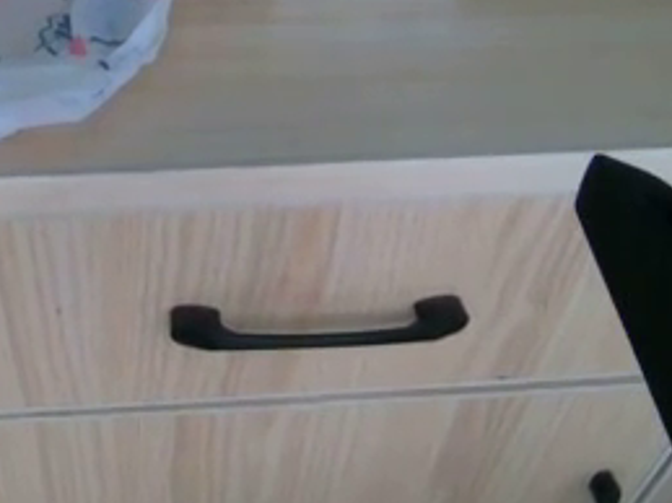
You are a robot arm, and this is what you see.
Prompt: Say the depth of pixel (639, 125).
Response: It's about 0.365m away.

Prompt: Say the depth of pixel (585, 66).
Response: It's about 0.393m away.

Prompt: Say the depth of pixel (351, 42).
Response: It's about 0.384m away.

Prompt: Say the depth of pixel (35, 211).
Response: It's about 0.307m away.

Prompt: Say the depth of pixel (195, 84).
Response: It's about 0.348m away.

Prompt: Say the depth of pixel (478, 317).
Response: It's about 0.406m away.

